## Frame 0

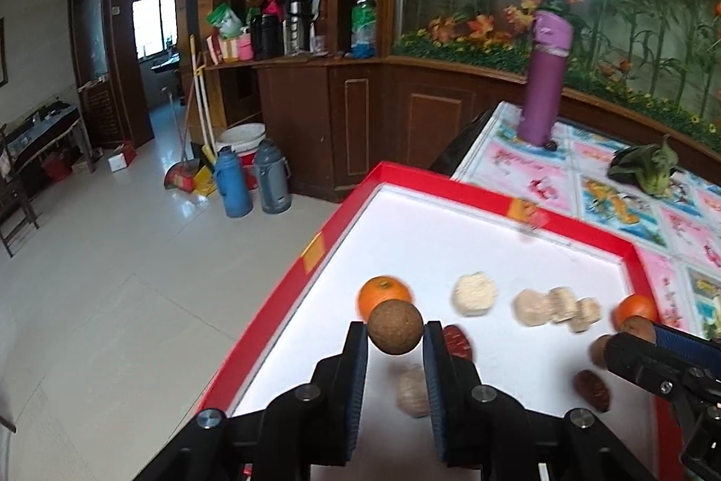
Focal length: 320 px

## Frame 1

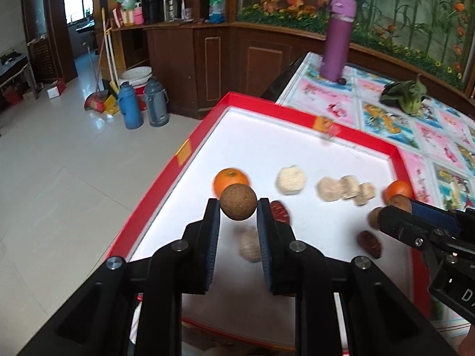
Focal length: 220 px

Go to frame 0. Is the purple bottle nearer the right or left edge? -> Right
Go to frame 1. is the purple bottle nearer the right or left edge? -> Right
